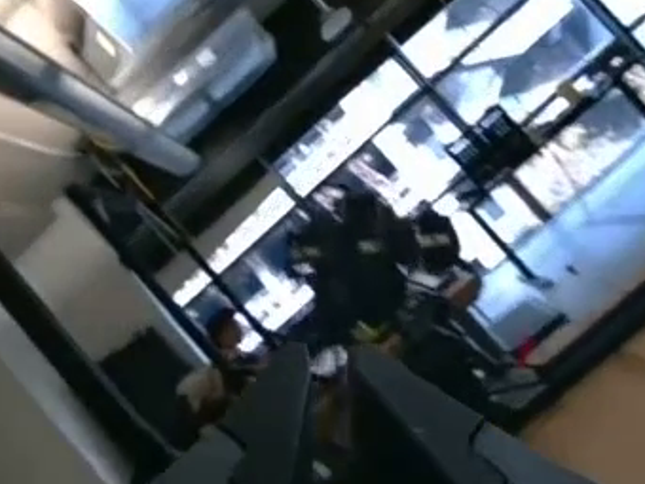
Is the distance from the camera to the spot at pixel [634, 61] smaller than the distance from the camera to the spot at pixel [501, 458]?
No.
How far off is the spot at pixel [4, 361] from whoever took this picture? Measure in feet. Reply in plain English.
Depth: 13.0 feet.
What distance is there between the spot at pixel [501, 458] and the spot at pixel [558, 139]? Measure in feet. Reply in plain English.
It's about 16.4 feet.
